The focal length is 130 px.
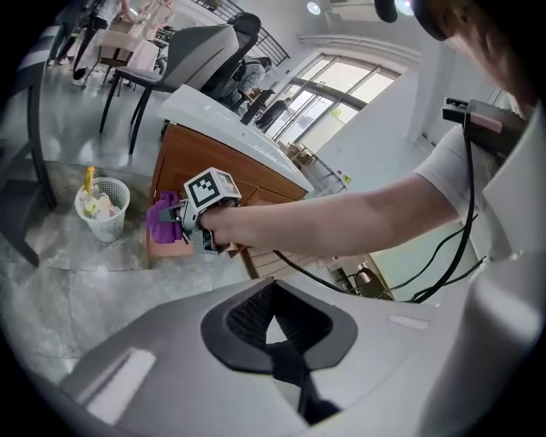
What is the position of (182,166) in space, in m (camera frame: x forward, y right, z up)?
(0.244, -0.203, 0.114)

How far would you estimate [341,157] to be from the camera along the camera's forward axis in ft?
7.91

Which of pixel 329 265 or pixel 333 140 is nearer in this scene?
pixel 329 265

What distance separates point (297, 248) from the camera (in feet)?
0.69

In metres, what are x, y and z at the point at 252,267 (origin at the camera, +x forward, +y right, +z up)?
(0.960, -0.154, -0.399)

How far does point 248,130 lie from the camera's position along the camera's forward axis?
0.55 meters

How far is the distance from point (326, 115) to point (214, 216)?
436.6cm

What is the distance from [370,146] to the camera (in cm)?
203.5

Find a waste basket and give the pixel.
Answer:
(103, 209)

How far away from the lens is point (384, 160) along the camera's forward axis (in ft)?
6.20

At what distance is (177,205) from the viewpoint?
0.23 metres

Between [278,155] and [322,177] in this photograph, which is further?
[322,177]

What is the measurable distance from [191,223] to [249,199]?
265 millimetres

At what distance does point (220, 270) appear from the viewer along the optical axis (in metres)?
0.84

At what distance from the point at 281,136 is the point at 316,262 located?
4.01 m

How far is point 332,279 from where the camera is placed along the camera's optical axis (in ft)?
6.36

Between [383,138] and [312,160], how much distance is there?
1584 millimetres

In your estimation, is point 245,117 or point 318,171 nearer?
point 245,117
